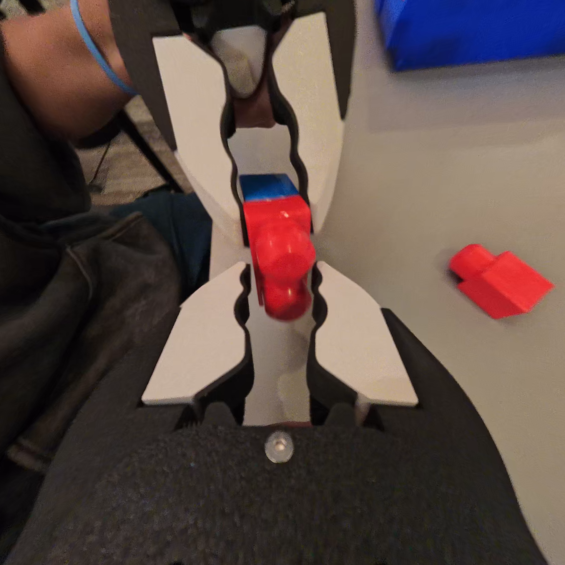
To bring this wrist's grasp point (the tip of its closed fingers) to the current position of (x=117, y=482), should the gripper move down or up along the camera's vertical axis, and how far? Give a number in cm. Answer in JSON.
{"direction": "down", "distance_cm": 4.7}

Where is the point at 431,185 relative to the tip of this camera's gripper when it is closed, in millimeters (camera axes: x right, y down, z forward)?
(150, -87, 95)

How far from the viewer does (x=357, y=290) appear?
10.2cm

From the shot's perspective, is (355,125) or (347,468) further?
(355,125)

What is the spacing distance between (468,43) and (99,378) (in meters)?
0.56

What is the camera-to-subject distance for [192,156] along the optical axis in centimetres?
11.0

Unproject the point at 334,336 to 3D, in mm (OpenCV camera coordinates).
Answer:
(18, 18, 80)

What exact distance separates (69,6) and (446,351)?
440 millimetres

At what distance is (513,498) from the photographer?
4.6cm

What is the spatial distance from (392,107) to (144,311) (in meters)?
0.40

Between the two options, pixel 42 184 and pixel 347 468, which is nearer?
pixel 347 468

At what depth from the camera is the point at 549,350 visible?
7.35 inches

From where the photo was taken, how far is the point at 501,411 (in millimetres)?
178

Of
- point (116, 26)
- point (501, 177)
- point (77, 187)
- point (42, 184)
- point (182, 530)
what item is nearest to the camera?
point (182, 530)

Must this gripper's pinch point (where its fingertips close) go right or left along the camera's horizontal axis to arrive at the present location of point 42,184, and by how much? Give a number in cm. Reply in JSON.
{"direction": "left", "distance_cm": 28.7}

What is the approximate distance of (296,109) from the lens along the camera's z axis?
0.11m

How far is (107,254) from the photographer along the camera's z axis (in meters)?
0.34

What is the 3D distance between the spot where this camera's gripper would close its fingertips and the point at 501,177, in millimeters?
253

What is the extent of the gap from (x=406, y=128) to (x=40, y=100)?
0.39 meters

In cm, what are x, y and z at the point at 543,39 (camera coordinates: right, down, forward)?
(28.0, -26.1, 25.4)

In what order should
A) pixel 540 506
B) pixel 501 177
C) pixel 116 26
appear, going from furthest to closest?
pixel 501 177 → pixel 540 506 → pixel 116 26

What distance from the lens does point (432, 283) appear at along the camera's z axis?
210 millimetres

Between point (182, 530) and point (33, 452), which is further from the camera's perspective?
point (33, 452)

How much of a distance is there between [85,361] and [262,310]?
0.25m

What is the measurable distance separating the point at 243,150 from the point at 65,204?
9.89 inches

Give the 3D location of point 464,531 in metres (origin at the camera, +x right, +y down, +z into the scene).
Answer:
(0.030, 0.041, 0.039)

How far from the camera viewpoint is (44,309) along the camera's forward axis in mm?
261
